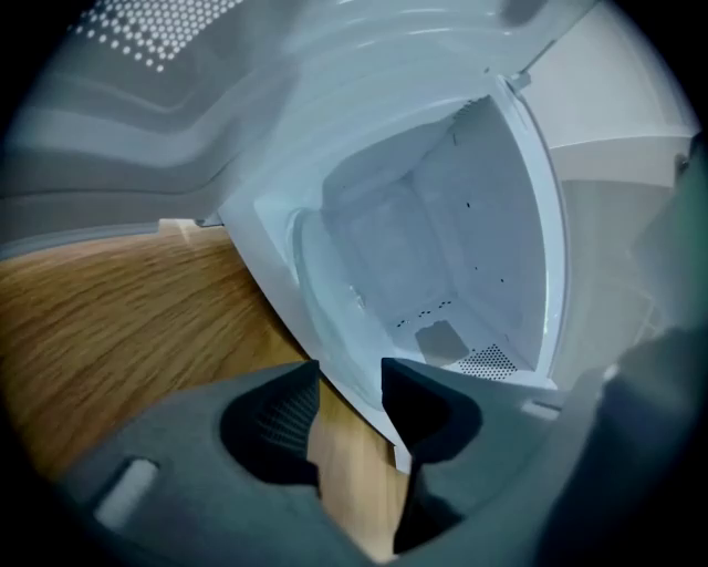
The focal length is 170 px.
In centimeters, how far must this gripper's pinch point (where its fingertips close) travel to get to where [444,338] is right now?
22.4

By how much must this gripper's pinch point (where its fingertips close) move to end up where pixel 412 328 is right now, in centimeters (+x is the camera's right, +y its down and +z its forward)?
(11.8, 4.8, 22.6)

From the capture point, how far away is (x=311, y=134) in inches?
2.82

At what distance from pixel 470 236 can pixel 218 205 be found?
11.42 inches

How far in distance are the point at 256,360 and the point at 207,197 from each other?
4.03 inches

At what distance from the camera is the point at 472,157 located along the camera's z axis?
0.390ft

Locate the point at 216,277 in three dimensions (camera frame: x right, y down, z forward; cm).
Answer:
(-9.2, -0.2, 9.4)

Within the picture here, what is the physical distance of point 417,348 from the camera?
0.279 meters

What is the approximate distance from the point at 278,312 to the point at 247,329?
2.5cm

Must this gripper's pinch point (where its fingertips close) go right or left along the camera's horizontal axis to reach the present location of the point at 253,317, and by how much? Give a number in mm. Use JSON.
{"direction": "left", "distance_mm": 81}

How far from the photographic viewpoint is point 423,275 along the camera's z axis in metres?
0.349

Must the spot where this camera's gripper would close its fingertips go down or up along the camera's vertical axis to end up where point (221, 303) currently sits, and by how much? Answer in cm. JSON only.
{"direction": "up", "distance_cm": 3.8}

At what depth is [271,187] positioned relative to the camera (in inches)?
3.58

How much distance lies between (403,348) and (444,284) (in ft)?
0.563

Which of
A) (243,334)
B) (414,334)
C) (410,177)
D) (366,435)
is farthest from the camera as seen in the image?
(414,334)

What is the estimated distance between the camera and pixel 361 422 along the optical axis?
0.158 m

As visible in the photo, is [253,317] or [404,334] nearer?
[253,317]

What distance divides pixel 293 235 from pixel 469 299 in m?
0.339

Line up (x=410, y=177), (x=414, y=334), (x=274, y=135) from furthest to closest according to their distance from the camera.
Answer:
1. (x=414, y=334)
2. (x=410, y=177)
3. (x=274, y=135)

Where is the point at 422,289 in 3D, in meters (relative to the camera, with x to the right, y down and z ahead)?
(0.156, 0.020, 0.359)

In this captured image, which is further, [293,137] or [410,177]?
[410,177]

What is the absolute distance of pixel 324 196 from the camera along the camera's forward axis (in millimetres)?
207

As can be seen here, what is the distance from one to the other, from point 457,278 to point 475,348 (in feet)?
0.503

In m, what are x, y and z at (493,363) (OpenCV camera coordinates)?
(0.191, 0.113, 0.172)

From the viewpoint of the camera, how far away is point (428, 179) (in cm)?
23.0

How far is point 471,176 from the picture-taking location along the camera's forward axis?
141 millimetres

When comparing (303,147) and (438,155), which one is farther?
(438,155)
